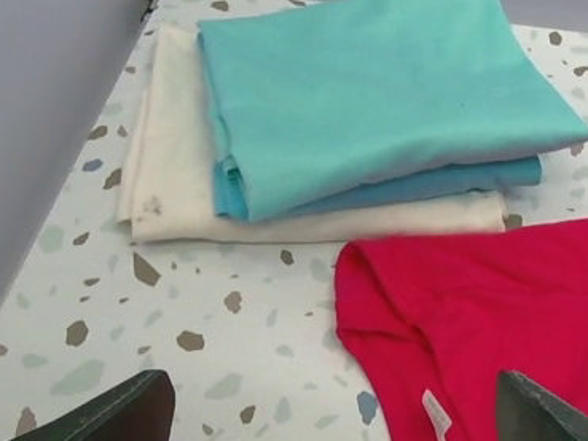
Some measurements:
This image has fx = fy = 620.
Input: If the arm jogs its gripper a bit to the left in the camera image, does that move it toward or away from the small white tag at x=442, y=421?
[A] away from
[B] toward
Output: A
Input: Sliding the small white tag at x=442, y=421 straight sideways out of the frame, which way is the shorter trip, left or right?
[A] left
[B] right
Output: B
